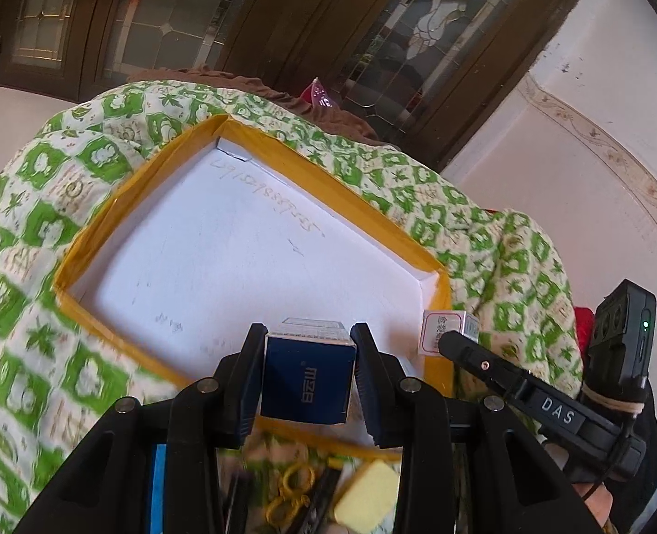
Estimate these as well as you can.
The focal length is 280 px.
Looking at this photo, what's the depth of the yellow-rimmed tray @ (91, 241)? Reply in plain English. The distance between the lens and the yellow-rimmed tray @ (91, 241) is 12.7 cm.
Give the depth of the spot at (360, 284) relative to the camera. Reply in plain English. The distance from the camera to the spot at (360, 284) is 29.1 cm.
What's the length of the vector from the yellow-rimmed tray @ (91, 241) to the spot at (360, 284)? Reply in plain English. Taking depth into account, the yellow-rimmed tray @ (91, 241) and the spot at (360, 284) are 24.3 cm apart.
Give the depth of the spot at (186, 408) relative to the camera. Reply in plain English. The spot at (186, 408) lies at roughly 6.2 cm from the camera.
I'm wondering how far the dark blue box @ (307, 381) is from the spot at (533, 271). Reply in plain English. The vector from the spot at (533, 271) to the dark blue box @ (307, 381) has a length of 34.7 cm.
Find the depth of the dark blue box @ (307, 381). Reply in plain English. The dark blue box @ (307, 381) is at a depth of 9.6 cm.
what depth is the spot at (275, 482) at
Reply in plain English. Seen from the camera, the spot at (275, 482) lies at a depth of 15.3 cm.
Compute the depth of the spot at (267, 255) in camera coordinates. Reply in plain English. The depth of the spot at (267, 255) is 24.1 cm.
